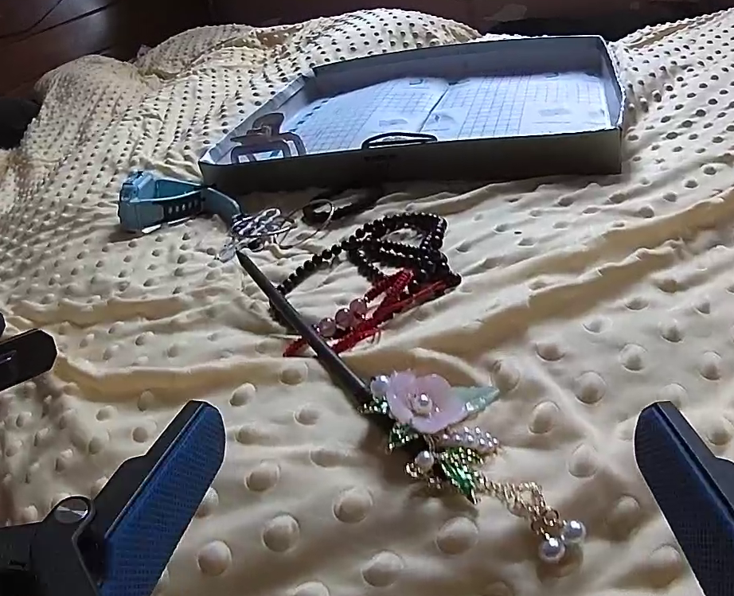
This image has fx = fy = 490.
> What's the camera's distance to the teal watch at [158, 203]? (Unit: millimetres) Roughly is fine. Leave out the unit.
351
> Can you tell how far the shallow grey tray at [422, 169] is from the camera? (Unit: millimetres) Roughly is fine. Leave out the unit.
322
> Estimate the distance between the camera and the pink flower at [422, 403]. (Unit: millimetres) Roughly is fine. Leave out the unit.
150
> camera to the dark wooden headboard at [103, 0] distance pls
(Unit: millimetres) Roughly is fine. Leave out the unit.
1155
> Between the shallow grey tray at [422, 169] and the dark wooden headboard at [103, 0], what's the distance? (Unit: millimetres) Roughly is fine. Leave out the unit.
1466
